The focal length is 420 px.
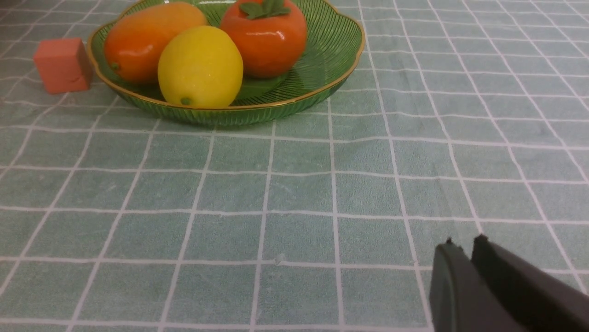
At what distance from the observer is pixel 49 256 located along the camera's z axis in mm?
255

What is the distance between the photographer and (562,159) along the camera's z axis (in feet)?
1.079

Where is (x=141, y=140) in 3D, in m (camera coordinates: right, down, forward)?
(-0.129, -0.026, 0.332)

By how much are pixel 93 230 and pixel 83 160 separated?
7.2 cm

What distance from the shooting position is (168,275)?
24.7 centimetres

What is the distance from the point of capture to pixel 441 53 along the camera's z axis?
441 millimetres

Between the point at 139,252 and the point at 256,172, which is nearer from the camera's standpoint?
the point at 139,252

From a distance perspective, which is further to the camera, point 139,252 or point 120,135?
point 120,135

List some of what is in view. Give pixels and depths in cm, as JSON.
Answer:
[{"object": "plate", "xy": [285, 104], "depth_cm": 31.6}]

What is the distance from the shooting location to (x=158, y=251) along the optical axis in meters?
0.259

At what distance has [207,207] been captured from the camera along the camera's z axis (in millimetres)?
285

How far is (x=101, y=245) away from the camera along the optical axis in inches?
10.30

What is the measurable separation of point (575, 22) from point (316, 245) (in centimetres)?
45.7

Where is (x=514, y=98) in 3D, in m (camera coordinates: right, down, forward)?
(0.194, -0.069, 0.386)

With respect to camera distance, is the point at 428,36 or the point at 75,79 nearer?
the point at 75,79

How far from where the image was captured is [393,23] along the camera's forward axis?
19.14 inches

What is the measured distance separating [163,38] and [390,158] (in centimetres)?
22.0

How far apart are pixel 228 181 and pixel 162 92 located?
0.099 metres
